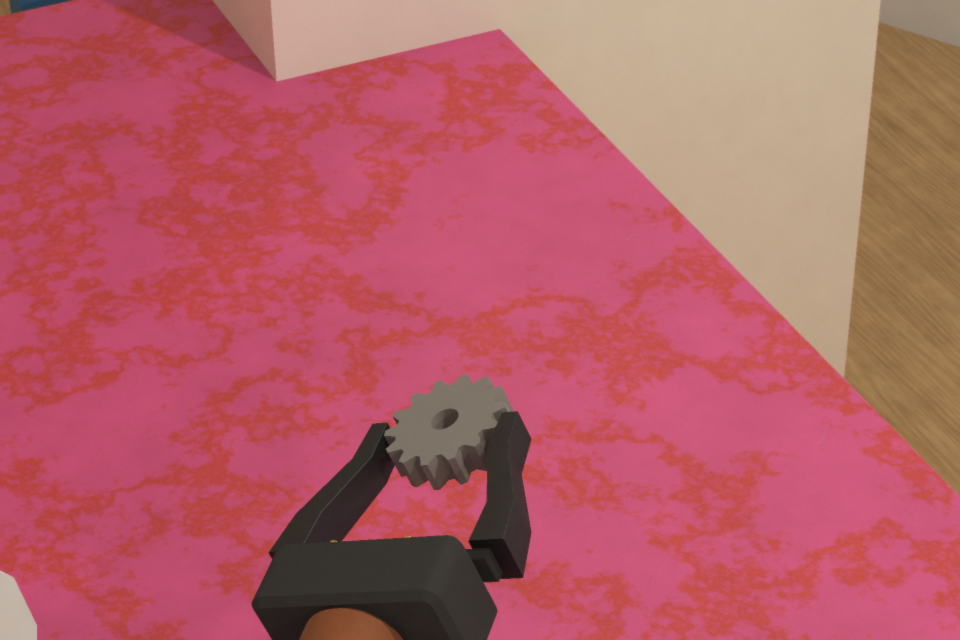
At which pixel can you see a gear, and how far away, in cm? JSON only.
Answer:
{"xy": [446, 431], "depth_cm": 98.4}

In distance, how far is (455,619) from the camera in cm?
89.4

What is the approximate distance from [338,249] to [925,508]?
1.268 ft

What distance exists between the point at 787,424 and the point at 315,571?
1.262 feet

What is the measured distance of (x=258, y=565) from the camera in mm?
1142

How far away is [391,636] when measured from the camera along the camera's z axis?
0.90 meters

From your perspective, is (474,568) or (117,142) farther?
(117,142)

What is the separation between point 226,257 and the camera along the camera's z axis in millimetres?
1360

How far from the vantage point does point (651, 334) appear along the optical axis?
1.29m

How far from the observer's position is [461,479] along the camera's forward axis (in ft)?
3.20

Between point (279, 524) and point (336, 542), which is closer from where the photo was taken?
point (336, 542)

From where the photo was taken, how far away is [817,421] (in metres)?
1.23

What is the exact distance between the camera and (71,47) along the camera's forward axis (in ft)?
5.14

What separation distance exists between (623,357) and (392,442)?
0.30 meters

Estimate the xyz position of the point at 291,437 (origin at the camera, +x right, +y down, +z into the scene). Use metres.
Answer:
(-0.098, 0.061, 1.223)

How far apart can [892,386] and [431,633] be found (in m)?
1.73

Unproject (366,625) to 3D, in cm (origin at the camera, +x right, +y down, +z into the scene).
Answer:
(-4.3, 11.6, 89.2)

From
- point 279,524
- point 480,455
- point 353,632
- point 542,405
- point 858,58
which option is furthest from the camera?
point 858,58
